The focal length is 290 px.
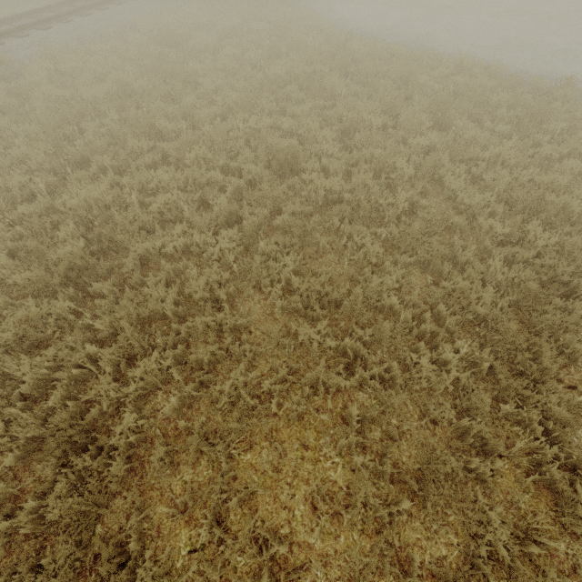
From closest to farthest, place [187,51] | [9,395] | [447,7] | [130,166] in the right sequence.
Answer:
[9,395] < [130,166] < [187,51] < [447,7]

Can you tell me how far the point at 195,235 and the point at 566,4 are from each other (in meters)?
23.5

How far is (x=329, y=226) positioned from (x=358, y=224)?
636 mm

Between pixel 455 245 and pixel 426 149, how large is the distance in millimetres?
2950

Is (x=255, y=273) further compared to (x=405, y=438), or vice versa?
(x=255, y=273)

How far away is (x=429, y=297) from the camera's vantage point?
176 inches

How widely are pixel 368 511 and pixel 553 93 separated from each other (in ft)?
36.2

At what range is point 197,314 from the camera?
444 centimetres

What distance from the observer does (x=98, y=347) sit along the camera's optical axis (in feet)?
14.0

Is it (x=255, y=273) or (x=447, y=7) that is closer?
(x=255, y=273)

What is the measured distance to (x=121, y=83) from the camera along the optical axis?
8.76 meters

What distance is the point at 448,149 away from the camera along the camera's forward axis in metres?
6.49

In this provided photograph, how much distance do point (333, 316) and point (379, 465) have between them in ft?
6.64

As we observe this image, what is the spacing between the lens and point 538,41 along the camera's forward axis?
39.2 feet

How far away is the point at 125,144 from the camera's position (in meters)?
7.21

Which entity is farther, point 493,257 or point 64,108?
point 64,108

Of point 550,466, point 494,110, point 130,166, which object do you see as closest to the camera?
point 550,466

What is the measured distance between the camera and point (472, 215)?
5.64 m

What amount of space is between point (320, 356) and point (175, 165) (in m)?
5.64

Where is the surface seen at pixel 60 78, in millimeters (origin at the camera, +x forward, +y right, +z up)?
(9352, -7408, 6824)

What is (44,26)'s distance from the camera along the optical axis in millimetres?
11148

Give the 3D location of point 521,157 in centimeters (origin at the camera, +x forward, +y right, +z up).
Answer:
(622, 493, 285)

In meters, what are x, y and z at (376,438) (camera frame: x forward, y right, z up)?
(3.55, 1.04, -1.81)
